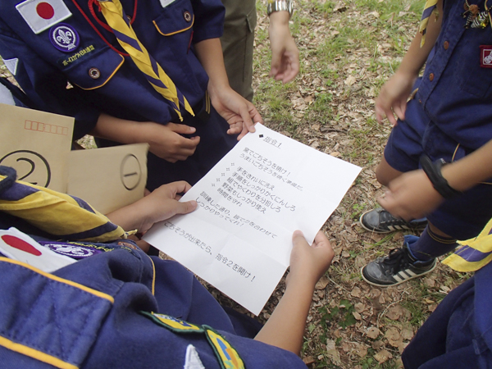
In reality, the brown paper envelope at pixel x=108, y=175 is 130 millimeters wide.
To grasp the black sneaker at pixel x=396, y=266, the gripper must open about 87 millimeters.
Taking its longest dimension, the black wristband at pixel x=438, y=177 measures about 72 millimeters.
